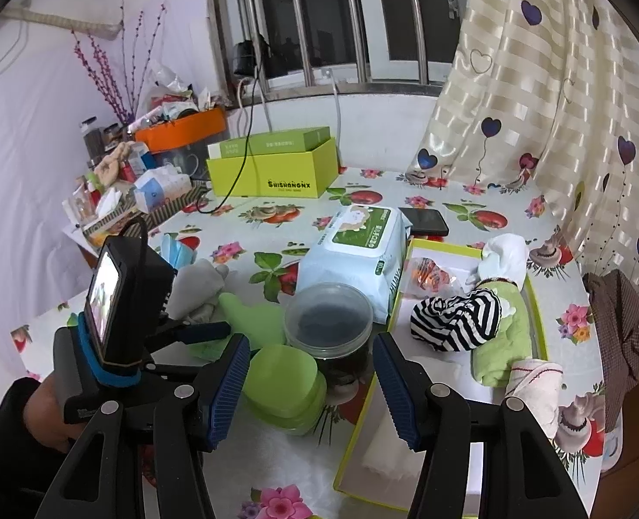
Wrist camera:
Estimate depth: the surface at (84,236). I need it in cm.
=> 52.0 cm
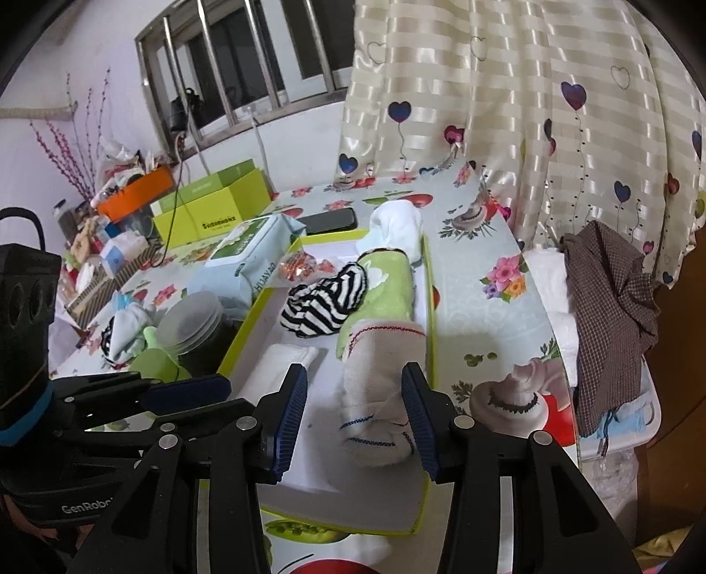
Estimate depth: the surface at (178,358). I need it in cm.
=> 18.5 cm
